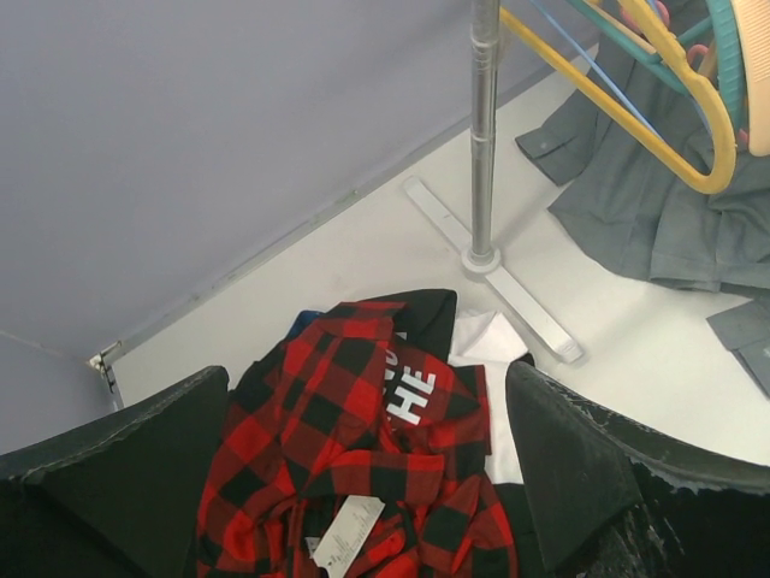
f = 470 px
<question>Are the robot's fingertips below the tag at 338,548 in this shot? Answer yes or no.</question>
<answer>No.</answer>
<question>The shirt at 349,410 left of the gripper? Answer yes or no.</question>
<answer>yes</answer>
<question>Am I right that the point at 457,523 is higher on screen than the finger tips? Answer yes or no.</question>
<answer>No.</answer>
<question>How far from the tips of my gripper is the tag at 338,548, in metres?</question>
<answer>It measures 0.367 m.</answer>
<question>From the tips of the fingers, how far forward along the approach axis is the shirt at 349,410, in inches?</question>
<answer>Estimated 6.2 in.</answer>
